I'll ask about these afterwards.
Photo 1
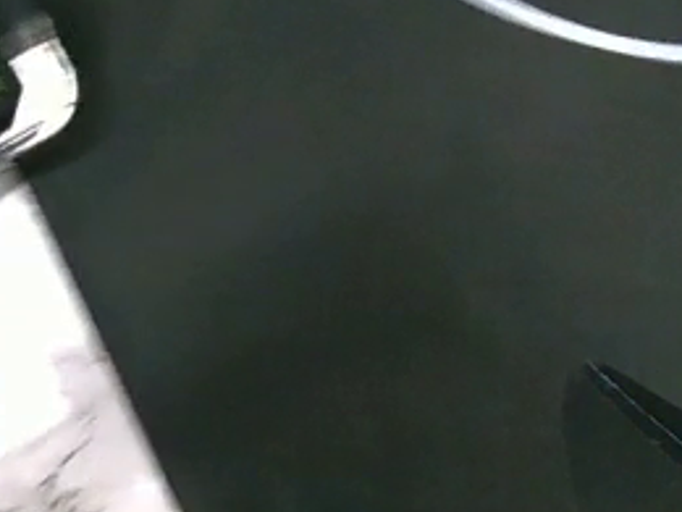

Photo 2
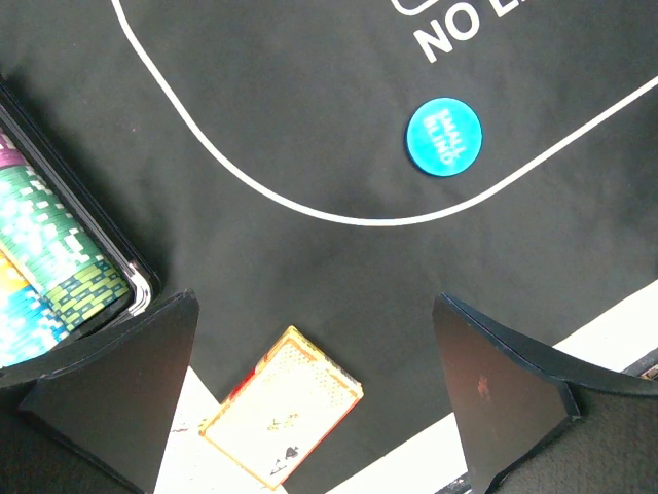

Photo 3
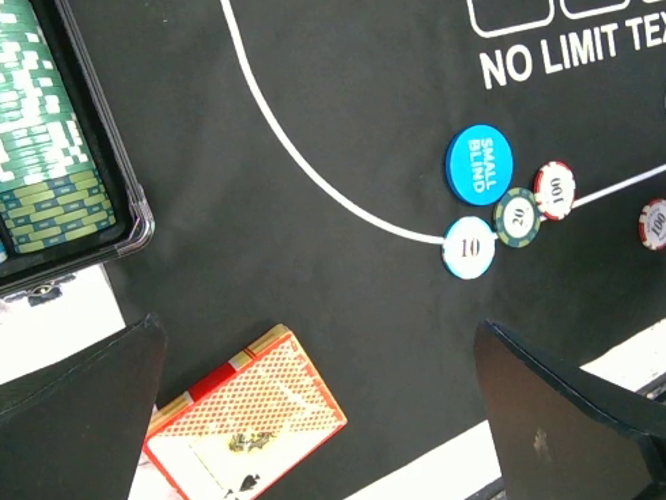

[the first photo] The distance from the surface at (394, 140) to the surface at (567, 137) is 46 mm.
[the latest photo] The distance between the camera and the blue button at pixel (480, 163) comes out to 337 mm.
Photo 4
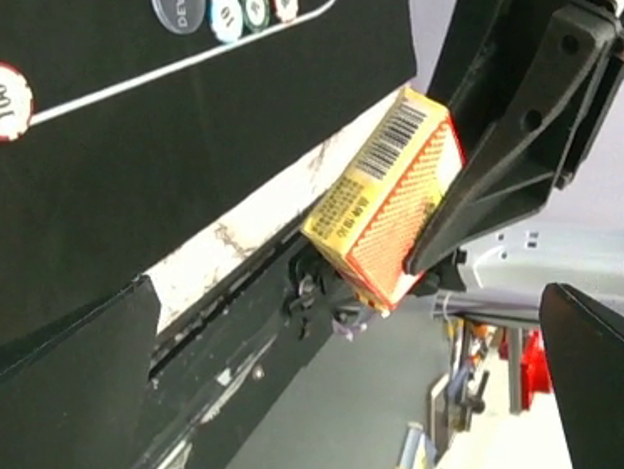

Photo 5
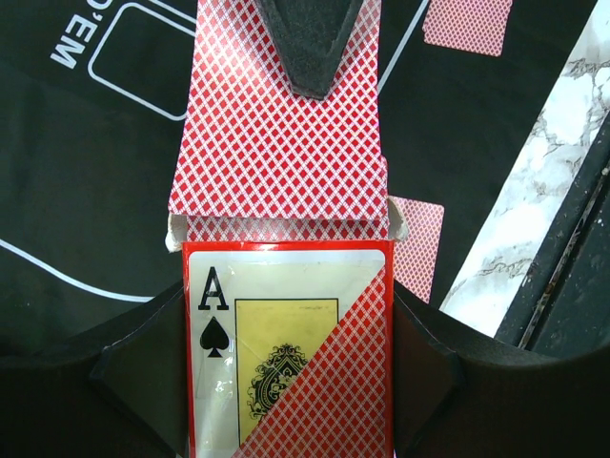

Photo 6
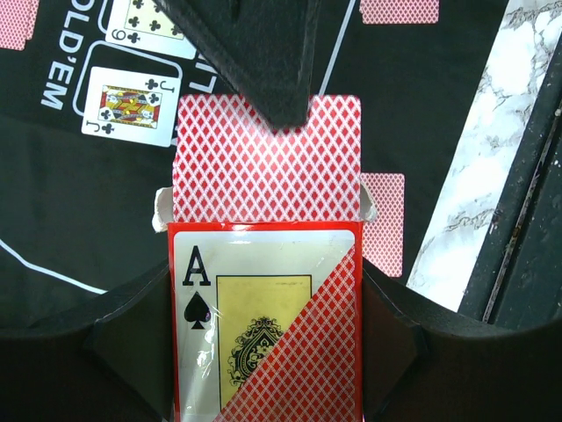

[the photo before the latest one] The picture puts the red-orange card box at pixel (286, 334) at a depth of 112 mm.
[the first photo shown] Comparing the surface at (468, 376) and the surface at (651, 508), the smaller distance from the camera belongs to the surface at (651, 508).
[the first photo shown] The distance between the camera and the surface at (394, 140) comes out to 269 mm.
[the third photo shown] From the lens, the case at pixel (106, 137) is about 220 mm away.
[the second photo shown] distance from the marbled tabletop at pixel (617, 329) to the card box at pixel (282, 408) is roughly 250 mm
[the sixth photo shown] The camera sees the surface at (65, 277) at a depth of 323 mm.
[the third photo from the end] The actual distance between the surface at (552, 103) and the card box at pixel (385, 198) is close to 80 mm.
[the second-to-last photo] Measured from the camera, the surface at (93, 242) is 294 mm away.
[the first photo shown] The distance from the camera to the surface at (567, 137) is 273 mm.
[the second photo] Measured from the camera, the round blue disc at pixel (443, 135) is 263 mm away.
